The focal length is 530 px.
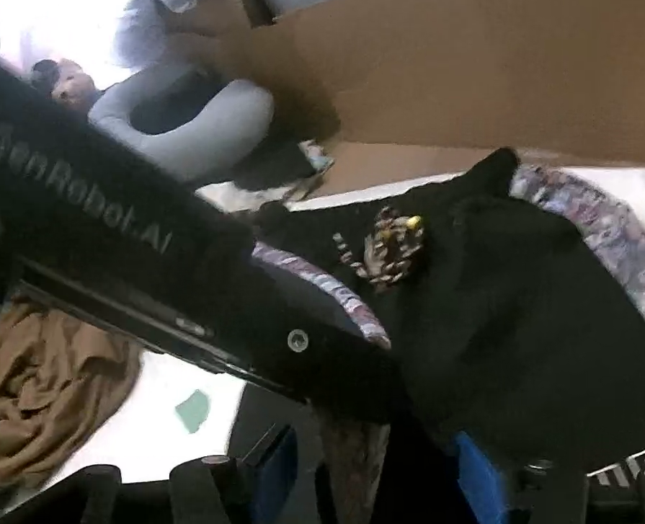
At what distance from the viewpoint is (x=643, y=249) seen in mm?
325

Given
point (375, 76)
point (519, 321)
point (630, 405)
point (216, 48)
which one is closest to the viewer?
point (630, 405)

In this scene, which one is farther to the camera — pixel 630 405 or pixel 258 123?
pixel 258 123

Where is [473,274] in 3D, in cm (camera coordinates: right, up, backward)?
(11.2, -0.9, -38.8)

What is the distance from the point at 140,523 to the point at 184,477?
0.012 metres

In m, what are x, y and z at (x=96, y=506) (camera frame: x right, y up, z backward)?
(-0.037, -0.037, -0.073)

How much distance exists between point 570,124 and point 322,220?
0.883 ft

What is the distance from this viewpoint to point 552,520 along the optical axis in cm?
6.7

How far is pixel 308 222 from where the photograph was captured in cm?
55.3

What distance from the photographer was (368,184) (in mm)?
666

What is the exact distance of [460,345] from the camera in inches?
13.77

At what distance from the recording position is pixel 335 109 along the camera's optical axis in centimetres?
75.2

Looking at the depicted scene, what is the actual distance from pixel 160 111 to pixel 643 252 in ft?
2.240

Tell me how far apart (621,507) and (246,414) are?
0.372m

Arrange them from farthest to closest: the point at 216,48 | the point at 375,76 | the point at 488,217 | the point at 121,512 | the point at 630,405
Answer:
1. the point at 216,48
2. the point at 375,76
3. the point at 488,217
4. the point at 630,405
5. the point at 121,512

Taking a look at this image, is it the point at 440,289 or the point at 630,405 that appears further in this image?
the point at 440,289

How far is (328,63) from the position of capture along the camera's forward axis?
0.685 meters

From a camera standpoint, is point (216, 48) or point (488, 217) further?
point (216, 48)

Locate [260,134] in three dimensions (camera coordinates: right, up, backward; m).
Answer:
(-0.086, 0.174, -0.716)

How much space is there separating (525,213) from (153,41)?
25.94 inches

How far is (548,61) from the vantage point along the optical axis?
44.6 centimetres

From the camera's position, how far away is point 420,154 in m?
0.654

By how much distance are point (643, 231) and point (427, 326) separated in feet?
0.572
